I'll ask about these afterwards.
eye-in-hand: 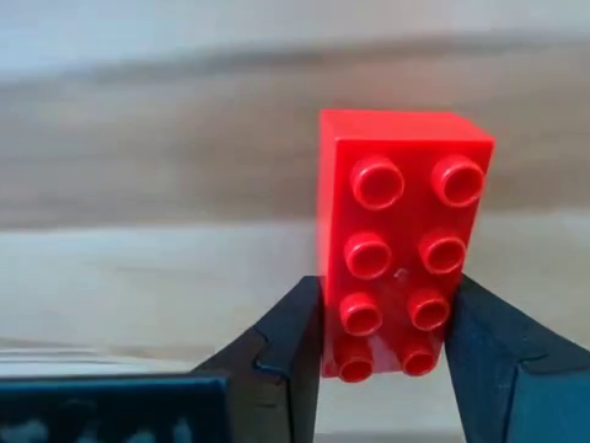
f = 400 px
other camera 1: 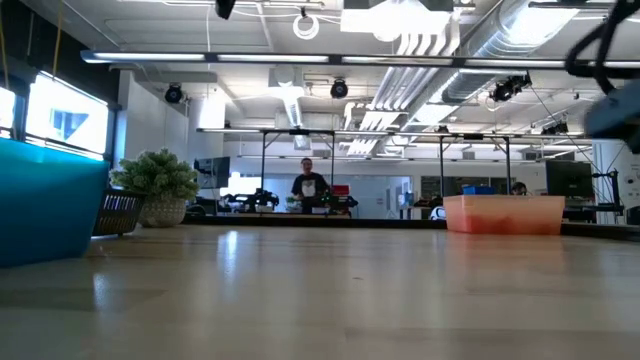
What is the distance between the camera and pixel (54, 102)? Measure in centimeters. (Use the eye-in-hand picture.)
Maybe 10.7 centimetres.
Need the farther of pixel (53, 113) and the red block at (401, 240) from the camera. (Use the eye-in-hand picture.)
Pixel (53, 113) lies farther out.
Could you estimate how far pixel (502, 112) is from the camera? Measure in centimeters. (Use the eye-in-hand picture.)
Roughly 9.3 centimetres.
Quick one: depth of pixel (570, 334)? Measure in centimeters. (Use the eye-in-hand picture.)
About 11.9 centimetres from the camera.
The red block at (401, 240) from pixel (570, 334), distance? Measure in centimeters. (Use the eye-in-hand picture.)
About 8.5 centimetres, straight-line.
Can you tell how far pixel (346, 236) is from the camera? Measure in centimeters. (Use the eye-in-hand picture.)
The depth is 8.0 centimetres.
